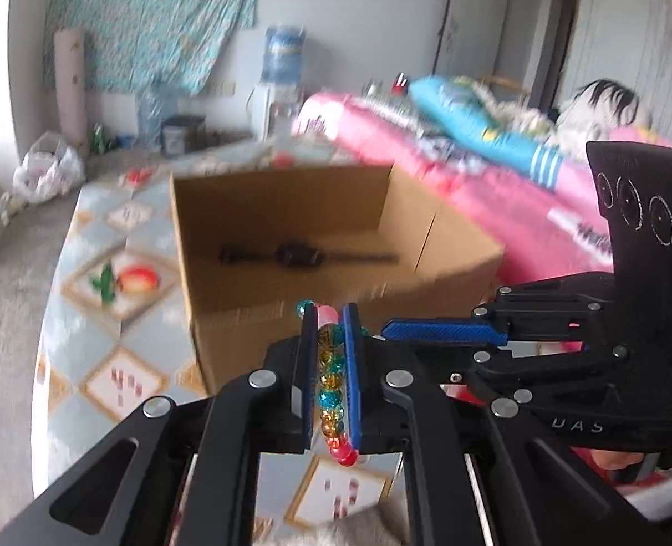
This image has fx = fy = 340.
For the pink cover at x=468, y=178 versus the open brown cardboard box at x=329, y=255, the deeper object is the pink cover.
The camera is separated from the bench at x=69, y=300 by 30.2 cm.
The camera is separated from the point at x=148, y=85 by 153.2 cm.
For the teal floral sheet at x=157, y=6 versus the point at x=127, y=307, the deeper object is the teal floral sheet at x=157, y=6.
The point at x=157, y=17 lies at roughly 135.6 cm from the camera.
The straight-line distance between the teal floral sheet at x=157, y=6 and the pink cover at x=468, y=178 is 197.4 cm.
